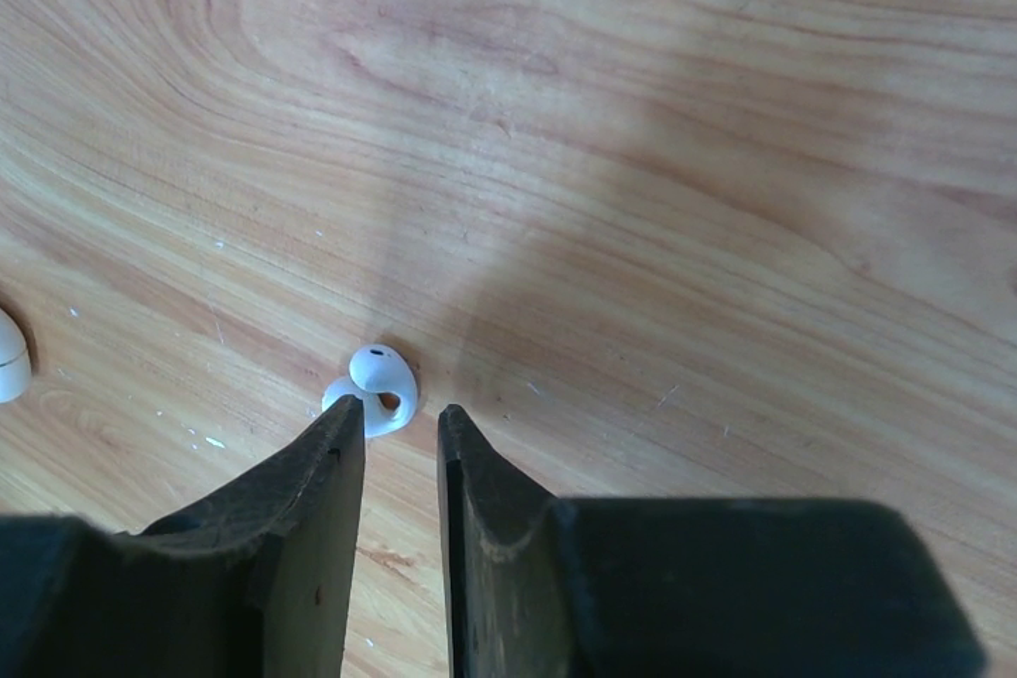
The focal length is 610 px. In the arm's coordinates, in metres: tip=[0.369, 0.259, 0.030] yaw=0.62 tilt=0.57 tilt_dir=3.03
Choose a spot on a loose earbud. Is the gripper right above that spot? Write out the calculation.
Loose earbud: pixel (376, 387)
Spot straight below the gripper: (415, 390)
Offset right in the picture ≈ -0.009 m
Offset up in the picture ≈ 0.001 m
Picture right, in the arm's axes = (cos(yaw), sin(yaw)) = (cos(0.62), sin(0.62)) = (0.814, 0.581)
Picture up, in the arm's axes = (-sin(yaw), cos(yaw)) = (-0.581, 0.814)
Move = offset right × picture right + offset up × picture up = -0.009 × (0.814, 0.581) + 0.001 × (-0.581, 0.814) = (-0.008, -0.004) m
Goal = tip + move = (0.369, 0.259) + (-0.008, -0.004) = (0.361, 0.255) m
Length of the move = √((-0.008)² + (-0.004)²) = 0.009 m
Lined up (within 0.02 m)? 0.009 < 0.02, so yes
